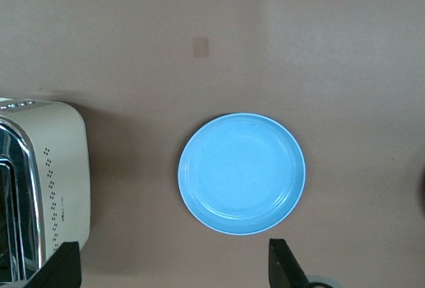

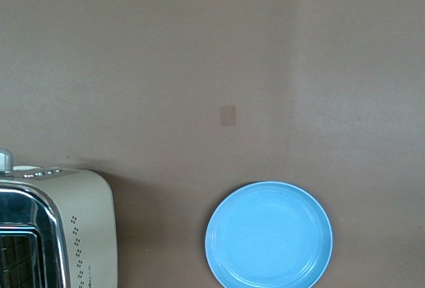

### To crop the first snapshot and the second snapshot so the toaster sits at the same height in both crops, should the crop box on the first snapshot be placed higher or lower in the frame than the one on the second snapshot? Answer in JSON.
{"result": "higher"}

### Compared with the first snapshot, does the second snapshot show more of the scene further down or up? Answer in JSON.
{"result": "up"}

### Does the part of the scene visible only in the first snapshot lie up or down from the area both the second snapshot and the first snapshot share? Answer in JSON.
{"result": "down"}

